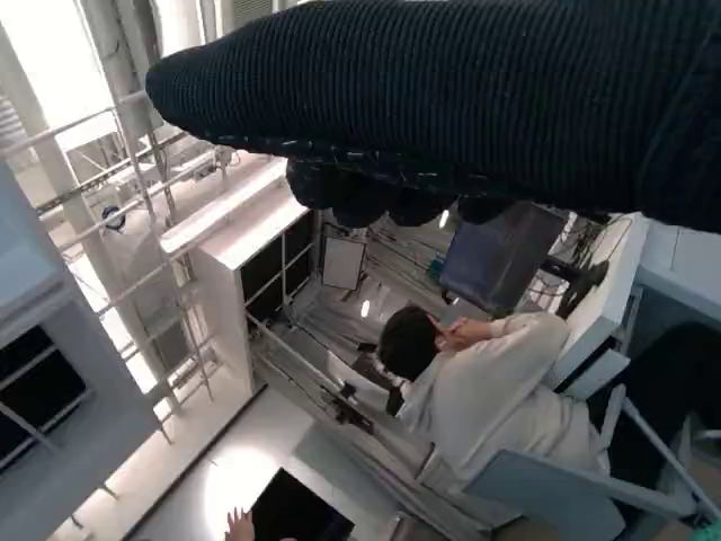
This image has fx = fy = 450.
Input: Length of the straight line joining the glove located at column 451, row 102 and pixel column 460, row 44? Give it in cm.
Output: 0.7 cm
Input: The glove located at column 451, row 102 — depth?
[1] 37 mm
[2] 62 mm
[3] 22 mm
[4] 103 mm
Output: [2]
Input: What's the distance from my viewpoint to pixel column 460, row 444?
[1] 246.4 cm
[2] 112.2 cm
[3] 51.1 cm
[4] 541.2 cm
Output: [2]
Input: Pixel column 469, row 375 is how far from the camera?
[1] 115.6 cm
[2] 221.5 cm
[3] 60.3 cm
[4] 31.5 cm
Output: [1]
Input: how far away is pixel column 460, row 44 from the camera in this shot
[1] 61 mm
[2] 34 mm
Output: [1]
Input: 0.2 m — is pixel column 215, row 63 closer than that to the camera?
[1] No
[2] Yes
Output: [2]
